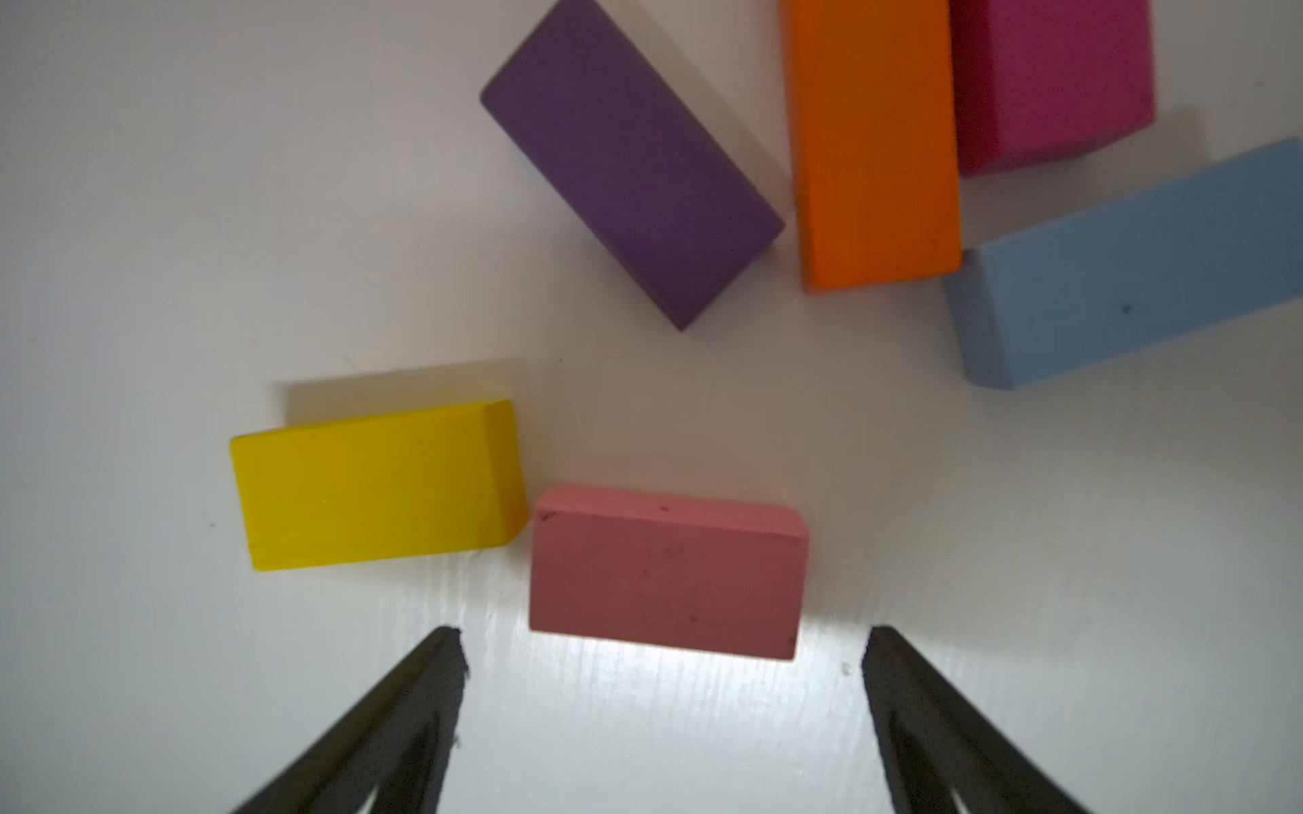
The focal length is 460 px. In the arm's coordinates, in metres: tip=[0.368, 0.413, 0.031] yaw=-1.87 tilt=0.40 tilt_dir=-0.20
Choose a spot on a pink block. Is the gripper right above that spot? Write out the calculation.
Pink block: pixel (666, 571)
Spot straight below the gripper: (658, 644)
Offset right in the image ≈ 0.001 m
Offset up in the image ≈ 0.016 m
Image right, in the arm's axes = (cos(yaw), sin(yaw)) = (cos(-1.87), sin(-1.87)) = (-0.295, -0.956)
Image up, in the arm's axes = (-sin(yaw), cos(yaw)) = (0.956, -0.295)
Move = offset right × image right + offset up × image up = 0.001 × (-0.295, -0.956) + 0.016 × (0.956, -0.295) = (0.015, -0.006) m
Target = tip + move = (0.368, 0.413) + (0.015, -0.006) = (0.383, 0.407) m
Length of the move = √(0.015² + (-0.006)²) = 0.016 m
Lined up (within 0.02 m)? 0.016 < 0.02, so yes
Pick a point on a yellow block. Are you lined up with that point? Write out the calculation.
Yellow block: pixel (374, 486)
Spot straight below the gripper: (658, 644)
Offset right in the image ≈ -0.063 m
Offset up in the image ≈ 0.033 m
Image right, in the arm's axes = (cos(yaw), sin(yaw)) = (cos(-1.87), sin(-1.87)) = (-0.295, -0.956)
Image up, in the arm's axes = (-sin(yaw), cos(yaw)) = (0.956, -0.295)
Move = offset right × image right + offset up × image up = -0.063 × (-0.295, -0.956) + 0.033 × (0.956, -0.295) = (0.050, 0.050) m
Target = tip + move = (0.368, 0.413) + (0.050, 0.050) = (0.418, 0.463) m
Length of the move = √(0.050² + 0.050²) = 0.071 m
Lined up (within 0.02 m)? 0.071 ≥ 0.02, so no
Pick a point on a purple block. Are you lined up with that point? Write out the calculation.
Purple block: pixel (631, 158)
Spot straight below the gripper: (658, 644)
Offset right in the image ≈ -0.006 m
Offset up in the image ≈ 0.097 m
Image right, in the arm's axes = (cos(yaw), sin(yaw)) = (cos(-1.87), sin(-1.87)) = (-0.295, -0.956)
Image up, in the arm's axes = (-sin(yaw), cos(yaw)) = (0.956, -0.295)
Move = offset right × image right + offset up × image up = -0.006 × (-0.295, -0.956) + 0.097 × (0.956, -0.295) = (0.095, -0.023) m
Target = tip + move = (0.368, 0.413) + (0.095, -0.023) = (0.463, 0.390) m
Length of the move = √(0.095² + (-0.023)²) = 0.098 m
Lined up (within 0.02 m)? 0.098 ≥ 0.02, so no
